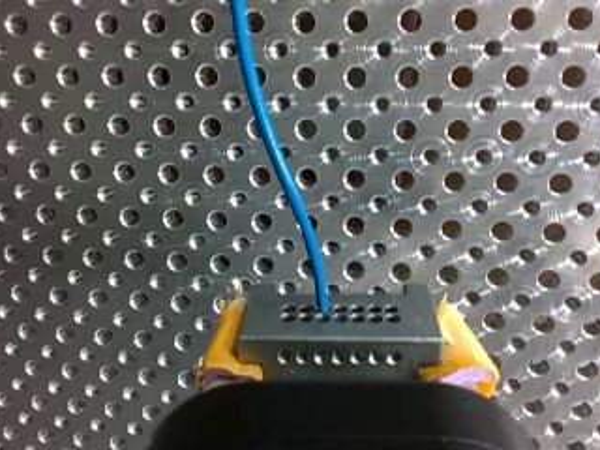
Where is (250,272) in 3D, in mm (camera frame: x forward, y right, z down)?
(253, -22, 21)

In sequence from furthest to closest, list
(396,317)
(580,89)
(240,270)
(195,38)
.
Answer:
1. (240,270)
2. (195,38)
3. (580,89)
4. (396,317)

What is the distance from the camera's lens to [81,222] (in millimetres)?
262

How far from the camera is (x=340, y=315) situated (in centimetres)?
11.3

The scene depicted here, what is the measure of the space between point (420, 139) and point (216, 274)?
0.108 m

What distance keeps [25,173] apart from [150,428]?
0.448 ft

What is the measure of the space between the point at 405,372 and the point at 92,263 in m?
0.200

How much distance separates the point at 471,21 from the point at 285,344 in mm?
156

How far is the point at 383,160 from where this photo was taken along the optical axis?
230 mm

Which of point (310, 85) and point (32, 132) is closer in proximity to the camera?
point (310, 85)

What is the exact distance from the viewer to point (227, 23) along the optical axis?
0.737 ft

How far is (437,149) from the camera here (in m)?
0.222

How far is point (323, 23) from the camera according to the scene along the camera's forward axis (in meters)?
0.218

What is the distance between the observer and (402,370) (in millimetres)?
106

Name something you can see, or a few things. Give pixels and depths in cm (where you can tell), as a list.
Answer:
- perforated table [542,188]: 21.9 cm
- grey connector [336,325]: 11.0 cm
- blue cable [280,169]

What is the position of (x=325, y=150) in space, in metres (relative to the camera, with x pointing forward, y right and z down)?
(0.233, 0.010, -0.030)

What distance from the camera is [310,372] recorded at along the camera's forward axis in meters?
0.110

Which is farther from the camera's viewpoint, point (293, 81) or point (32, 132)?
point (32, 132)
